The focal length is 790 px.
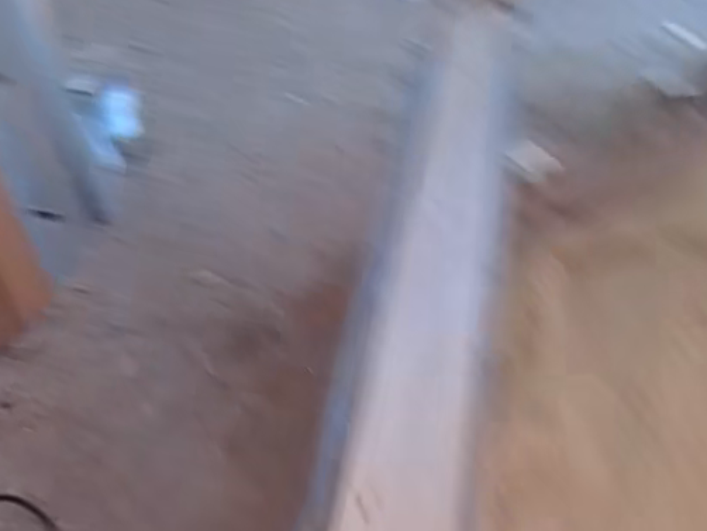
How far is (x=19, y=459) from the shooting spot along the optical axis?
1531 mm

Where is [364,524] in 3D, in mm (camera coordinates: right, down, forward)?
(7, 231, 724)

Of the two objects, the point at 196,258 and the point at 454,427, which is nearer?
the point at 454,427

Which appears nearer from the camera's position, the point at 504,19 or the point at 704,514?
the point at 704,514

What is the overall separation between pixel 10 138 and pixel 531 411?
1.22m

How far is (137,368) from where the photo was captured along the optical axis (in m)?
1.75

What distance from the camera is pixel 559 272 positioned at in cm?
149.6

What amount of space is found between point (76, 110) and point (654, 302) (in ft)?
5.03

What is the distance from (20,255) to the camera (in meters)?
1.62

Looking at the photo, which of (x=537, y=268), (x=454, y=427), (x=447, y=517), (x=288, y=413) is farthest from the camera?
(x=288, y=413)

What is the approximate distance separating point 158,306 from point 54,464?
454 millimetres

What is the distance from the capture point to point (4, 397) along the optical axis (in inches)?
63.81

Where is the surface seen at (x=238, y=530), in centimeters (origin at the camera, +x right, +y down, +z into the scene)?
(-21.9, 49.8, 149.1)

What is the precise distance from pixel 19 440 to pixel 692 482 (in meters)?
1.22

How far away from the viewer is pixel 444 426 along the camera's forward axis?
2.814ft

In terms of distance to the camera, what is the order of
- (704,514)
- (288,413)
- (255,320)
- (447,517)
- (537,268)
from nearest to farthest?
(447,517) → (704,514) → (537,268) → (288,413) → (255,320)

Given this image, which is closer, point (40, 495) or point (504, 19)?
point (40, 495)

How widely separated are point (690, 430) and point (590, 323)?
0.41 m

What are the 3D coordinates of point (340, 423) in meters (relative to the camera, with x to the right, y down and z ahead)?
(-0.019, 0.185, 0.943)

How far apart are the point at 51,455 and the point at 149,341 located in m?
0.35

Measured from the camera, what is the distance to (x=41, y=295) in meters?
1.68

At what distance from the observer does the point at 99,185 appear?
2.21 metres

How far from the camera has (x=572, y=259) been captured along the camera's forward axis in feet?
4.94
